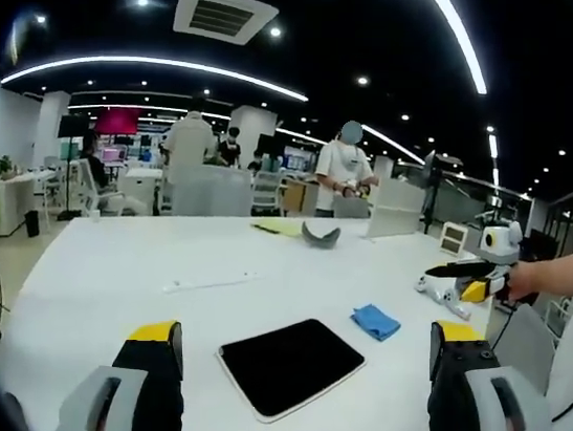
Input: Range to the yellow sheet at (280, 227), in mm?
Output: About 1124 millimetres.
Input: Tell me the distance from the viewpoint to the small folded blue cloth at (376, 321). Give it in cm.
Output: About 44.1 centimetres.
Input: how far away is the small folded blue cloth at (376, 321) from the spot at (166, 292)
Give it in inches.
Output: About 19.6 inches.
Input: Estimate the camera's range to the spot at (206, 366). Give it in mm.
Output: About 279 millimetres.
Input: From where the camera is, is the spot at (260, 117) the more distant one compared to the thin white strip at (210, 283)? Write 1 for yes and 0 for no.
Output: 1
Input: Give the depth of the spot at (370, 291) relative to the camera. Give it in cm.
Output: About 61.6 centimetres.
